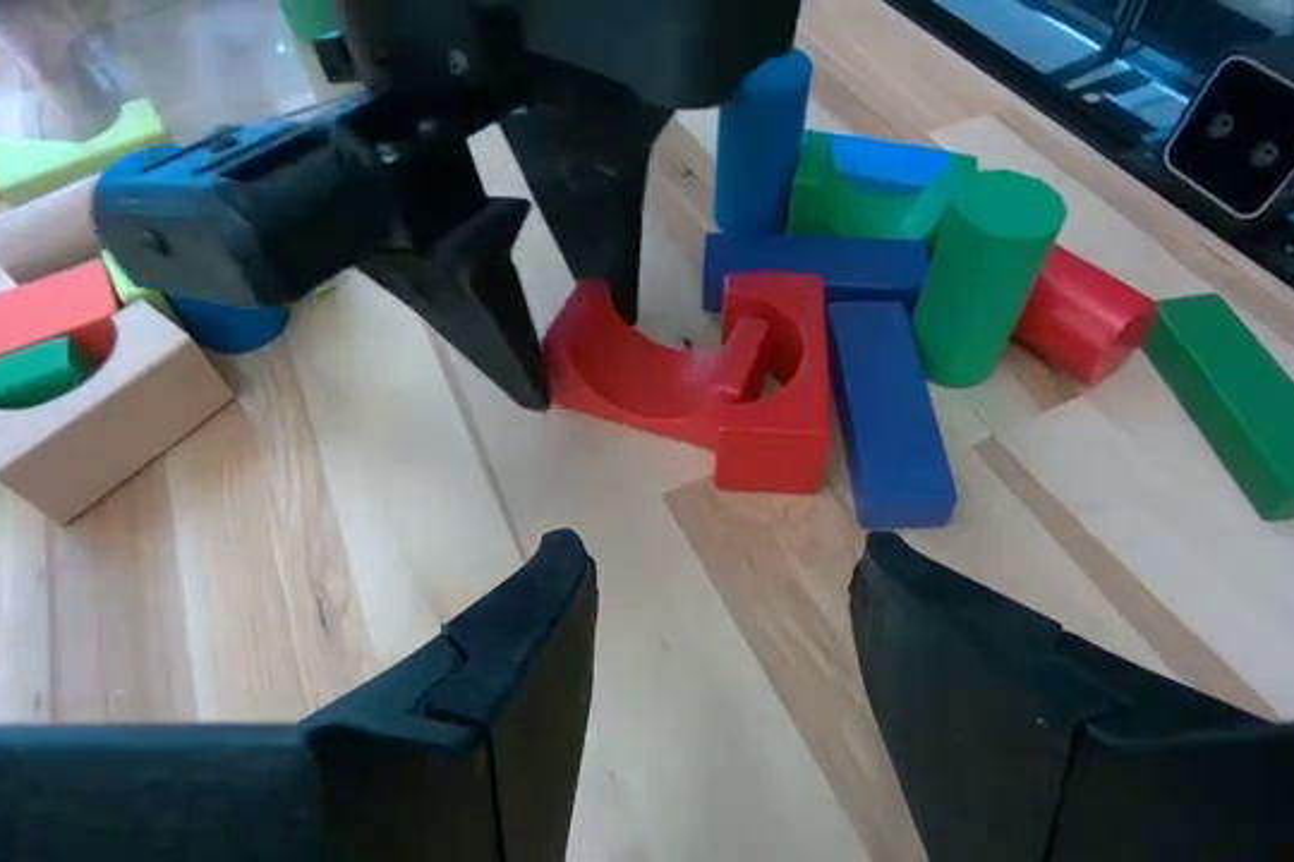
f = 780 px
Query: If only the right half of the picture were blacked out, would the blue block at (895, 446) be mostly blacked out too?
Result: Yes.
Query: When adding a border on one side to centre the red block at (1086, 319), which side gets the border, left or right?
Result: Right.
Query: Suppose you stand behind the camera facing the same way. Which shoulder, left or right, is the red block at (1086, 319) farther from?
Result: Left.
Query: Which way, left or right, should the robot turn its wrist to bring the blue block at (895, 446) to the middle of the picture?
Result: Right.
